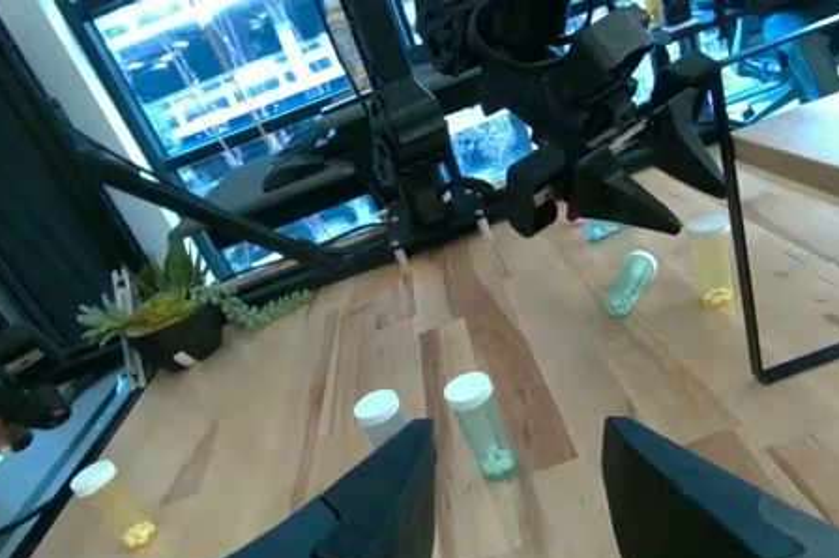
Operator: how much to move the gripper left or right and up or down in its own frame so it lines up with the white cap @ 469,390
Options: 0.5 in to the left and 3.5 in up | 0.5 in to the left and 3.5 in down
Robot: 0.5 in to the left and 3.5 in down
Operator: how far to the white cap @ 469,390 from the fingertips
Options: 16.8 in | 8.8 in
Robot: 8.8 in
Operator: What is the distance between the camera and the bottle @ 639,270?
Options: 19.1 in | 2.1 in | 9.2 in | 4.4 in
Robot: 19.1 in
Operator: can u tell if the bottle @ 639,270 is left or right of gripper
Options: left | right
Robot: right
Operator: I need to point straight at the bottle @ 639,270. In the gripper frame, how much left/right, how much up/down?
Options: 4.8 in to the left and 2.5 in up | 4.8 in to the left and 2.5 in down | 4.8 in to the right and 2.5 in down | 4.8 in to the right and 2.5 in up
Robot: 4.8 in to the right and 2.5 in down
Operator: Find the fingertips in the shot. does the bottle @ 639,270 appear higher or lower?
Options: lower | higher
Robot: higher
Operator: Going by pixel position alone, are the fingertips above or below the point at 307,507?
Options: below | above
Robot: above
